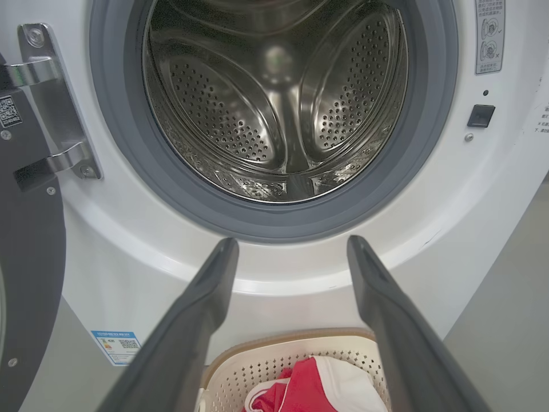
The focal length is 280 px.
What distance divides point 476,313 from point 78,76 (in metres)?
0.83

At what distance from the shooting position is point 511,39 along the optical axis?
231 millimetres

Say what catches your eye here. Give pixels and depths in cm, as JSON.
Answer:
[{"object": "metal hinge", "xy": [48, 97], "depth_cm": 25.1}]

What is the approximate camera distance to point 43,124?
250 mm

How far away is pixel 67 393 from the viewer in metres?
0.51

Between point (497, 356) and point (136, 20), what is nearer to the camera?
point (136, 20)

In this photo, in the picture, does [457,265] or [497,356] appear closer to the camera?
[457,265]

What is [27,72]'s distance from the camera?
22.9 cm

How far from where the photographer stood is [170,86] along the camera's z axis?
0.54 m

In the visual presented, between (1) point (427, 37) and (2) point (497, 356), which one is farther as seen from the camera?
(2) point (497, 356)

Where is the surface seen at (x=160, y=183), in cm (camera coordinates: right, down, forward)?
(-12.7, -2.5, 32.1)

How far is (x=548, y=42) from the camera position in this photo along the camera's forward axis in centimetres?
21.7

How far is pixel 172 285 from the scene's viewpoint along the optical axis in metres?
0.39

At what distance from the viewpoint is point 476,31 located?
230 mm

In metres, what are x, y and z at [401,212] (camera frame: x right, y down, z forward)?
(0.158, 0.008, 0.343)

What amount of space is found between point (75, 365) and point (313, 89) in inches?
28.51

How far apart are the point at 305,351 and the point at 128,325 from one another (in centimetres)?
27.6

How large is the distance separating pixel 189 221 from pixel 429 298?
36.1 centimetres
